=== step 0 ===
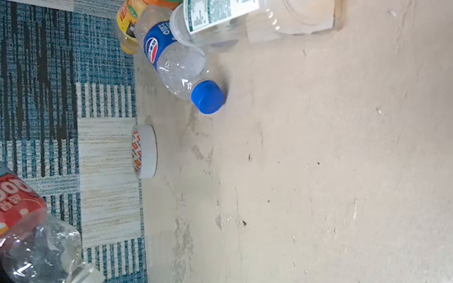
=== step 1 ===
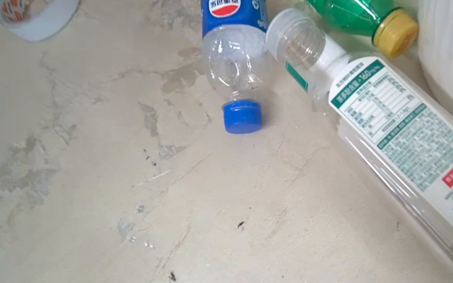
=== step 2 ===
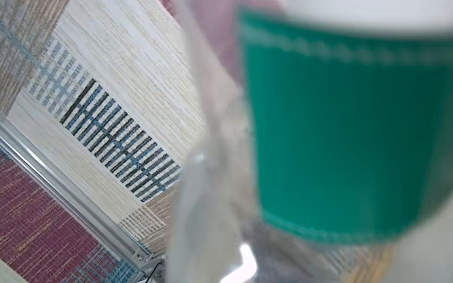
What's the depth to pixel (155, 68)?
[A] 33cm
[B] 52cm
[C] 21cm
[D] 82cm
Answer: [B]
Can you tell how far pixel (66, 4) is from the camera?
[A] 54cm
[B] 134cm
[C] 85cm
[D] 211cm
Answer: [A]
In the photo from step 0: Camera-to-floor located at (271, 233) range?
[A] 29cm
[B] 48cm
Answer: [A]
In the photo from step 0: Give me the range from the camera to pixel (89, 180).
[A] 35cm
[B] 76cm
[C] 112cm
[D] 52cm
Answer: [B]
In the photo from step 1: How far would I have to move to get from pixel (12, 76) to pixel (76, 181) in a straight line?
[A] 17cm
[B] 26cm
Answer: [A]
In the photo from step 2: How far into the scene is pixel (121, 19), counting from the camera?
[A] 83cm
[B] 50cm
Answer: [B]
